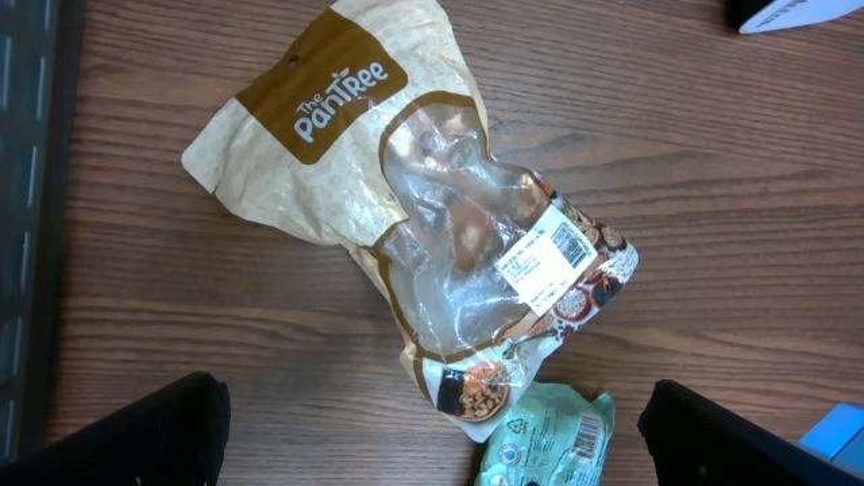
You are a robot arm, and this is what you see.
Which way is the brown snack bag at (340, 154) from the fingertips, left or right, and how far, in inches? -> 1.6 in left.
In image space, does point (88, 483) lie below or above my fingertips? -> Below.
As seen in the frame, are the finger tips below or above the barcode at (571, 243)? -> Below.
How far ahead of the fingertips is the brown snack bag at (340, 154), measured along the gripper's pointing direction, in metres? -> 0.125 m.
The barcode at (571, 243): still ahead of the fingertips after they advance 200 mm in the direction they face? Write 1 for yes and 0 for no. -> 0
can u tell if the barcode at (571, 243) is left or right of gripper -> Right.
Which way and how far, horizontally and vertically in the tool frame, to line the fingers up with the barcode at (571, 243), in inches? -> 2.9 in right and 1.2 in down.
